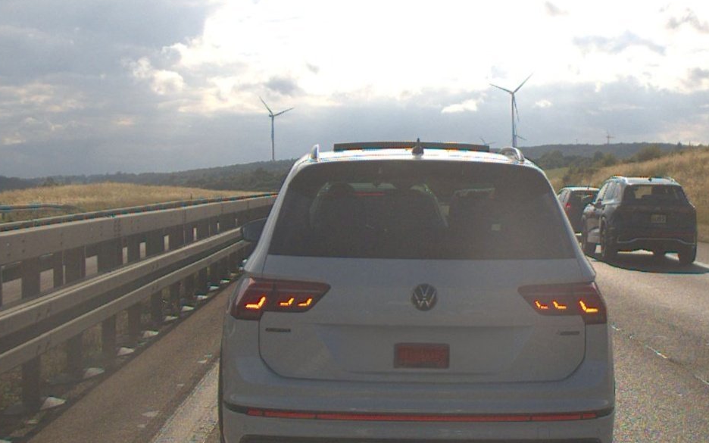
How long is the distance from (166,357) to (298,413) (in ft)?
19.3

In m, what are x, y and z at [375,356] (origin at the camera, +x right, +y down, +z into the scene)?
(0.09, 0.53, 5.06)

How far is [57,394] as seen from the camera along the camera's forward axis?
9688 mm

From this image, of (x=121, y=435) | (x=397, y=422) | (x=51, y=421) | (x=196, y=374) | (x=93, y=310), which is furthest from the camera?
(x=196, y=374)

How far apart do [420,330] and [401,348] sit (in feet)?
0.35

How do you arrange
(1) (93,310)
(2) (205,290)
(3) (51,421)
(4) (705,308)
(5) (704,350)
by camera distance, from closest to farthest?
1. (3) (51,421)
2. (1) (93,310)
3. (5) (704,350)
4. (4) (705,308)
5. (2) (205,290)

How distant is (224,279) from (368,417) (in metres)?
15.6

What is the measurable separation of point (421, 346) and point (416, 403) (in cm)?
31

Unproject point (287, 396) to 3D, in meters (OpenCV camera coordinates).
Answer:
(-0.29, 0.72, 5.29)

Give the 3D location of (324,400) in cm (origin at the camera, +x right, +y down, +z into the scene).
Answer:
(-13, 73, 528)

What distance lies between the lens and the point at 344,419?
197 inches

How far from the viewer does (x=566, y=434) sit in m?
5.01

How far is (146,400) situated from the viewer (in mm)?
8571

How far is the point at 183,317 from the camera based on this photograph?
47.2 ft

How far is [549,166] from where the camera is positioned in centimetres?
553

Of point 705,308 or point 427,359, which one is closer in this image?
point 427,359

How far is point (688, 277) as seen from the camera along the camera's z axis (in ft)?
66.6

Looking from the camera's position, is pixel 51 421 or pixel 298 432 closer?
pixel 298 432

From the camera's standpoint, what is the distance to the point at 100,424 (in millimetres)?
7816

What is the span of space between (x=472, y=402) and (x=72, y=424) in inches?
144

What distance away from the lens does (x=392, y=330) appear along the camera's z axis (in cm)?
512

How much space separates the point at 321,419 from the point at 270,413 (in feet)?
0.76

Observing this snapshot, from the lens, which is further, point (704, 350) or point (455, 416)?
point (704, 350)
